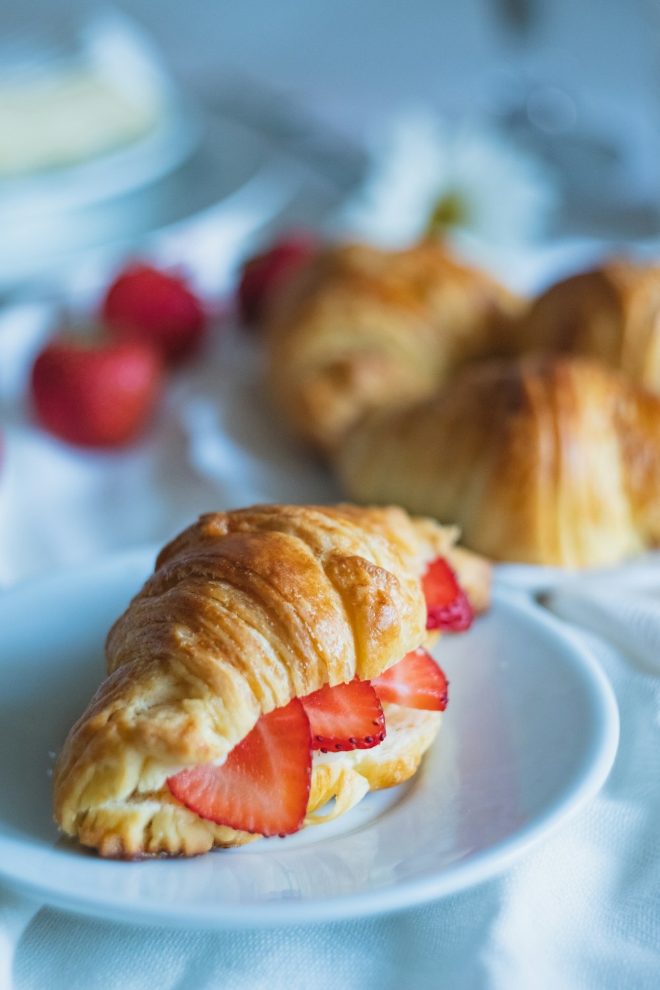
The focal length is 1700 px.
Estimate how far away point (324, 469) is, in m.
0.567
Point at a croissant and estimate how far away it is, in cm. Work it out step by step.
Position in the image: (247, 668)
Edge pixels: (59, 823), (428, 520)
Size in pixels = √((428 - 59)² + (823 - 520)²) = 477 px
True size ≈ 9.9 cm
Distance = focal length × true size / size in pixels = 1700 × 9.9 / 477 = 35.3 cm
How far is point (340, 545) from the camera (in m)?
0.372
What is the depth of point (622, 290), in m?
0.558
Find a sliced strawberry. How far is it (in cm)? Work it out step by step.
Position in the image: (257, 777)
Edge pixels: (200, 817), (310, 740)
Size in pixels = √((310 - 200)² + (817 - 740)²) = 134 px
True size ≈ 2.7 cm
Distance = focal length × true size / size in pixels = 1700 × 2.7 / 134 = 34.3 cm
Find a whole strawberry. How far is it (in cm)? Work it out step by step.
Position in the image: (95, 389)
Edge pixels: (32, 394), (160, 384)
Size in pixels = √((160 - 32)² + (394 - 384)²) = 128 px
True size ≈ 4.4 cm
Distance = focal length × true size / size in pixels = 1700 × 4.4 / 128 = 58.4 cm
